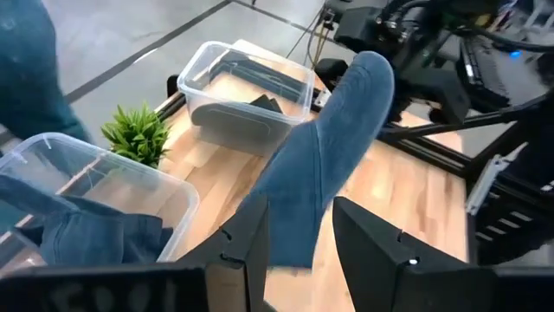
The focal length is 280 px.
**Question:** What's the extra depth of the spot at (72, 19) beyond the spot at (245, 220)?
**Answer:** Approx. 205.2 centimeters.

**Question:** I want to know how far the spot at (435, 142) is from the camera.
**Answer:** Approx. 75.9 centimeters.

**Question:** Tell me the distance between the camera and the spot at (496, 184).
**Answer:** Approx. 70.6 centimeters.

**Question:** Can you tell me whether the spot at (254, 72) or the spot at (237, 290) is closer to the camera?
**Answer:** The spot at (237, 290).

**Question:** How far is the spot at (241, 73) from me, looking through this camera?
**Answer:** Approx. 79.0 centimeters.

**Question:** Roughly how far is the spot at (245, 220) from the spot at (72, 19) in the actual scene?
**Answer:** Approx. 281.1 centimeters.

